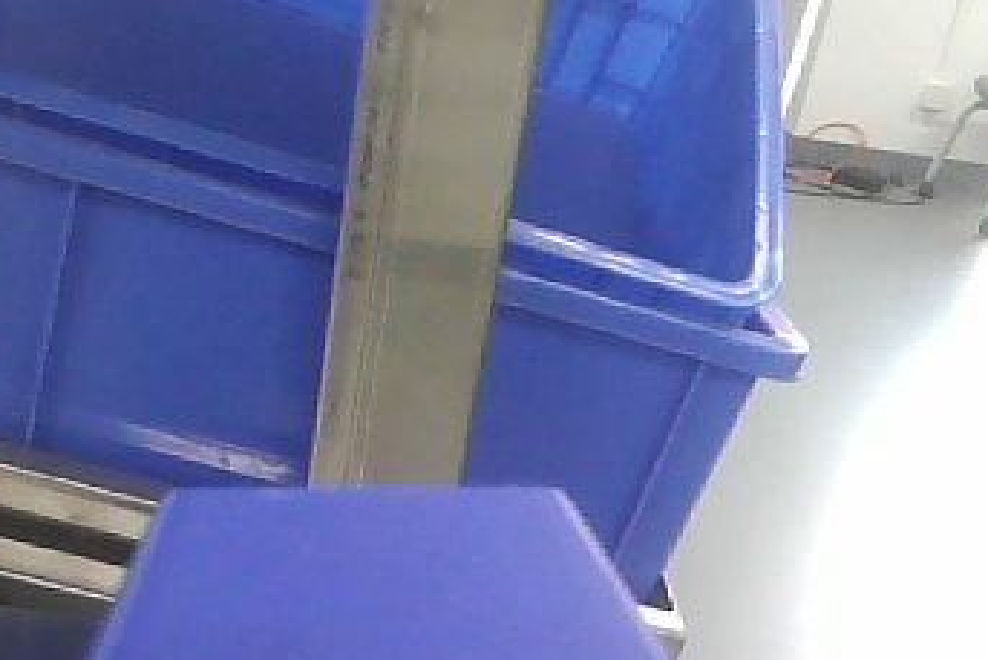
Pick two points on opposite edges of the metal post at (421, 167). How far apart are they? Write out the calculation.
True size ≈ 6.2 cm
Edges: (351, 158), (514, 181)
Apparent size = √((514 − 351)² + (181 − 158)²) = 165 px
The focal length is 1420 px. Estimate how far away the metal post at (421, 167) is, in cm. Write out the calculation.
Depth = focal length × true size ÷ apparent size = 1420 × 6.2 ÷ 165 = 53.4 cm
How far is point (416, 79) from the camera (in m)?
0.52
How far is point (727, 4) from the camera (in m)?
0.81
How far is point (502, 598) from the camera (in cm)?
9.4
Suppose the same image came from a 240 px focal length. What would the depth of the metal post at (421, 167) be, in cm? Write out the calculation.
Depth = focal length × true size ÷ apparent size = 240 × 6.2 ÷ 165 = 9.0 cm
